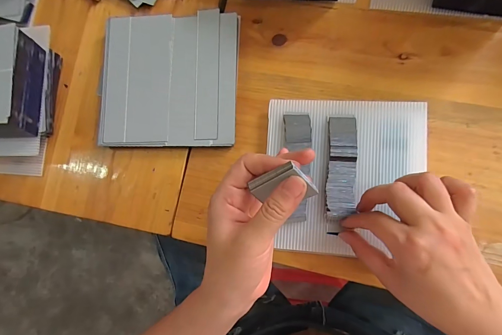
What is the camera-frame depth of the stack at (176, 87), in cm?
35.3
